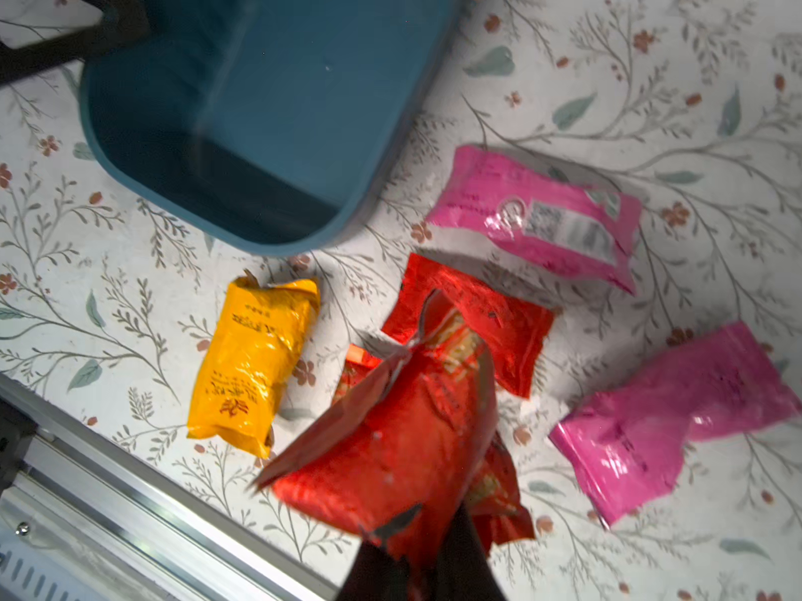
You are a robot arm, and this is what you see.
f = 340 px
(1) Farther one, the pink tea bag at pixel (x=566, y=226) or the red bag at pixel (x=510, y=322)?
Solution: the red bag
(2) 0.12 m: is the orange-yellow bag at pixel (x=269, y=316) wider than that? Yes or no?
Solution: no
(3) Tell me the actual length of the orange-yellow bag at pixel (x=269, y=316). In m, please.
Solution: 0.096 m
